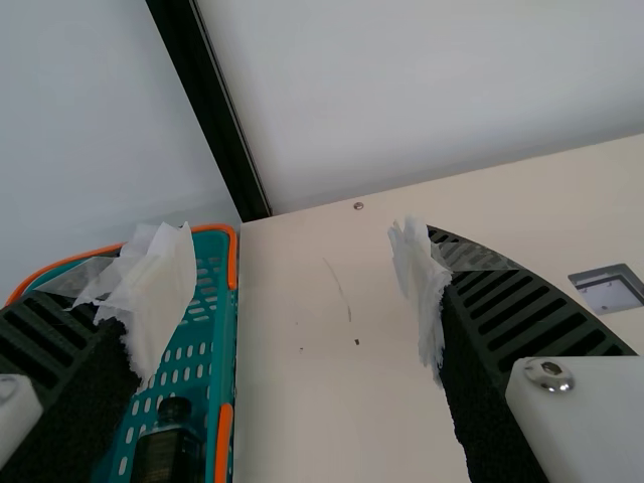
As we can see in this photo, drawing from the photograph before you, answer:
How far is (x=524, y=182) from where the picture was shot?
53.0cm

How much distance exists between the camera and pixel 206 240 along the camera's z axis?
0.505m

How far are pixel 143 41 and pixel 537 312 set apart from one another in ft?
1.637

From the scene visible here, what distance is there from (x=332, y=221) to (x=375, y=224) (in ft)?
0.196

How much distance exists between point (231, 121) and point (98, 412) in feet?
1.408

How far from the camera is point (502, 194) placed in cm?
52.2

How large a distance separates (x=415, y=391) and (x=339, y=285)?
0.148m

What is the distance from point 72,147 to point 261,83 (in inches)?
10.55

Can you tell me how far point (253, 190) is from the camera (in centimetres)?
54.4

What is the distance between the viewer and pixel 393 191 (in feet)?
1.847

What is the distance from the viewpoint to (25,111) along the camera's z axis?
480 millimetres

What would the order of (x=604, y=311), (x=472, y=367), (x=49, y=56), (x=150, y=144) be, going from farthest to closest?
(x=150, y=144), (x=49, y=56), (x=604, y=311), (x=472, y=367)

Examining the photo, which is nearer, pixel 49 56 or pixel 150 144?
pixel 49 56

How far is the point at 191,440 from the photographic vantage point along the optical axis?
352mm

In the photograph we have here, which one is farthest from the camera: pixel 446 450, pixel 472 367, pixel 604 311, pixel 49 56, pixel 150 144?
pixel 150 144

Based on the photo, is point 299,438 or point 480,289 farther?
point 299,438

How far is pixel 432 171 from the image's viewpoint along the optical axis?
0.605 metres

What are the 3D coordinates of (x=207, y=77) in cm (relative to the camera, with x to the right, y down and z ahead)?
(-12.8, -17.5, 43.6)

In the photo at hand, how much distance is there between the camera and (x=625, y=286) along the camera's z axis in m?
0.403

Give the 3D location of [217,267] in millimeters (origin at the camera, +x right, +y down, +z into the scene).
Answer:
(-139, 43, 521)

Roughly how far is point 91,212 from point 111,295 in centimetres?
58.6

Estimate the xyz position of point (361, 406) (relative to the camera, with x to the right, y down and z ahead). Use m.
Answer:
(0.037, 0.161, 0.366)
